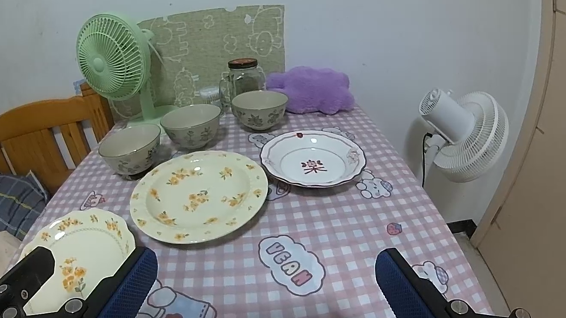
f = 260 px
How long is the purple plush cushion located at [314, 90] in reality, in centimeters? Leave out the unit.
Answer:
21.8
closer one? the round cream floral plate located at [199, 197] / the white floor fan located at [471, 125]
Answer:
round cream floral plate
